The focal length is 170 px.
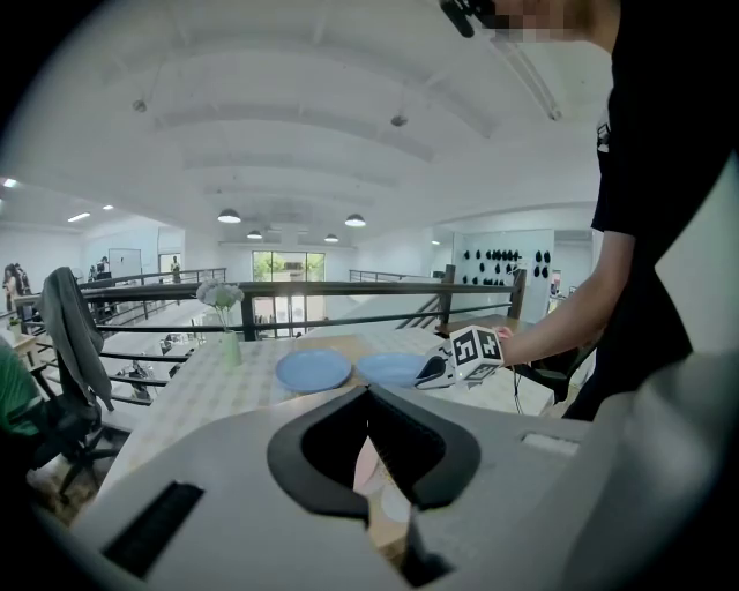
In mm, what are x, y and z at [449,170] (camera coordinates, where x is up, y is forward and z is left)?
(2425, 2759, -1561)

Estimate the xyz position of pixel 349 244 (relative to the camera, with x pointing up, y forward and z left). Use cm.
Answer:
(170.2, 554.8, 61.9)

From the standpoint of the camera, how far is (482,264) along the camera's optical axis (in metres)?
3.949

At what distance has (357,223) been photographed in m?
4.249

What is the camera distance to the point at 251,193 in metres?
3.465

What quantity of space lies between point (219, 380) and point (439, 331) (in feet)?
4.175

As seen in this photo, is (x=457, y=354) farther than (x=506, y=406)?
No

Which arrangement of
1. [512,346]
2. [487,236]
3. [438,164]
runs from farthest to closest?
[487,236] → [438,164] → [512,346]

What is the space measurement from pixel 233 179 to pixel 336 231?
10.556 feet

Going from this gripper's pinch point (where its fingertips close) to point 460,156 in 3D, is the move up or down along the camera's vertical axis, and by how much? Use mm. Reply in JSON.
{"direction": "up", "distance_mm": 2599}

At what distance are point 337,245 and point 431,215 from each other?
314.7cm

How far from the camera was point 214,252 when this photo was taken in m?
4.410

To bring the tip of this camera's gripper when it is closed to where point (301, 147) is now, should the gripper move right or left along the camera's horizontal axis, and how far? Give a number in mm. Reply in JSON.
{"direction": "left", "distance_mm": 1241}

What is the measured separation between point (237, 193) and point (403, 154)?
3.987m

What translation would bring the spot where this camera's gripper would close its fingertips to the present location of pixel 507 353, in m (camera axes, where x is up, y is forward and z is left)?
(-0.057, 0.167, -0.260)

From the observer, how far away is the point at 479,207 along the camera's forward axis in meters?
2.530

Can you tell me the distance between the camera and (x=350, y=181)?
3.737 meters

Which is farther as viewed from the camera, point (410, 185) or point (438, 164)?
point (410, 185)

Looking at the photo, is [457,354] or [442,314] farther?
[442,314]

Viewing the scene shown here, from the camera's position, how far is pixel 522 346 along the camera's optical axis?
260 millimetres

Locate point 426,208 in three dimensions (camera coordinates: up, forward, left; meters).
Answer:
(1.959, 3.550, -1.295)

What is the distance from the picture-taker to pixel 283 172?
3144 millimetres

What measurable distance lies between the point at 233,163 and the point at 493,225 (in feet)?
18.537

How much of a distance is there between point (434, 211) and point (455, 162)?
1.088m

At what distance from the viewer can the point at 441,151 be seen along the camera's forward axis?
2.598m

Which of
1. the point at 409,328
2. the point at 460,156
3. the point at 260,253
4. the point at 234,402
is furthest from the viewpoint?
the point at 260,253

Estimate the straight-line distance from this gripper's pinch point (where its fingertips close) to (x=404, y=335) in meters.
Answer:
0.866
